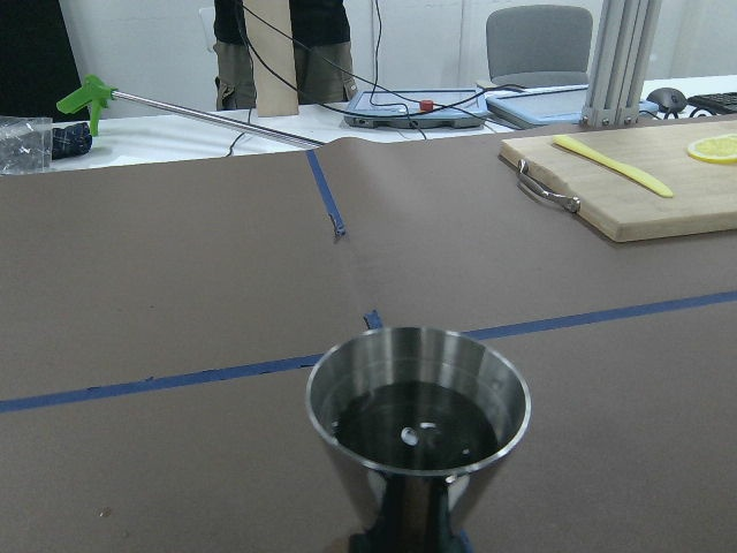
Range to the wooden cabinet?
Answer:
not in the image
How far away does the steel measuring cup sit from the point where this was shot?
Answer:
8.2 in
